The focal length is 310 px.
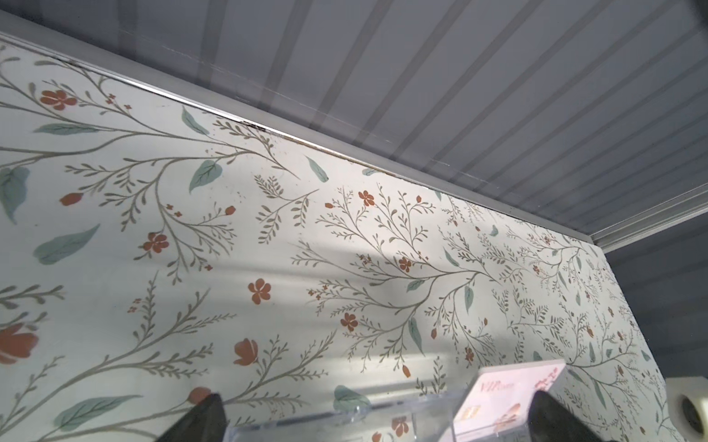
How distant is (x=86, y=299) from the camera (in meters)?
0.176

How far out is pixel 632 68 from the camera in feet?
1.051

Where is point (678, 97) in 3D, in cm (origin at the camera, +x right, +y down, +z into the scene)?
(40.2, -14.3, 35.7)

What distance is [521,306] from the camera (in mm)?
381

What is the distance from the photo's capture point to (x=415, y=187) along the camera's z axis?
0.377 metres

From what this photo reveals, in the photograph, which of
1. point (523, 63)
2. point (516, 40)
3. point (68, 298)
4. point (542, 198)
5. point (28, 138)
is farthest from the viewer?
point (542, 198)

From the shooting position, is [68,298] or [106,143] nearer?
[68,298]

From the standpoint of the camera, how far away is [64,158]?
0.667 ft

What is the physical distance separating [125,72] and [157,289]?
181mm

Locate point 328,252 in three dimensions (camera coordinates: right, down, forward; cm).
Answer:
(-2.1, 2.6, 27.0)

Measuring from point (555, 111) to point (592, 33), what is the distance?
9.0 cm

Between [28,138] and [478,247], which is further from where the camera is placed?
[478,247]

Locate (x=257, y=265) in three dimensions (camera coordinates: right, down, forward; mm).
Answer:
(-71, 32, 232)

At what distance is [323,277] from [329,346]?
0.052m

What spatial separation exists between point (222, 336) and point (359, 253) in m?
0.131

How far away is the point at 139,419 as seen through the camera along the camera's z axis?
6.42 inches

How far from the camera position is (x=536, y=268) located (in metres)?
0.443

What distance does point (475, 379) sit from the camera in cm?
15.6

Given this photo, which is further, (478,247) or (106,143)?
(478,247)

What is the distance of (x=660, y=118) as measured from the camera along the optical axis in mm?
384

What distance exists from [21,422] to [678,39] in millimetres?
564

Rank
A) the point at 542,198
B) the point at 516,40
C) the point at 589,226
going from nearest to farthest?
the point at 516,40 < the point at 542,198 < the point at 589,226

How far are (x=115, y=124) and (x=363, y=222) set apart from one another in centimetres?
20.2
